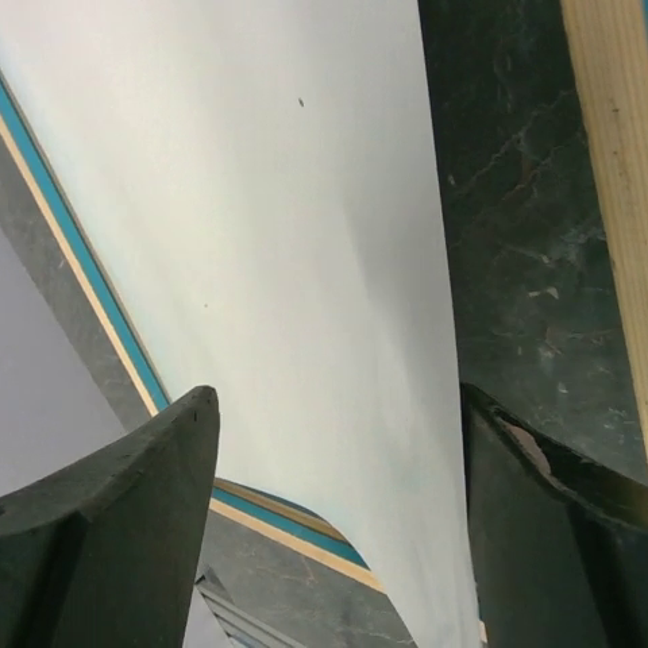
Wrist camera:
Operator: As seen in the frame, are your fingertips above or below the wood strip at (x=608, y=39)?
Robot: Below.
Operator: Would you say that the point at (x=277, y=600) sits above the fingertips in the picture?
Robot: No.
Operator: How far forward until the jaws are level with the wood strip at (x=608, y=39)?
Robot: ~4.5 centimetres.
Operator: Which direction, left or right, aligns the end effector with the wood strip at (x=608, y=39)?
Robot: Right.
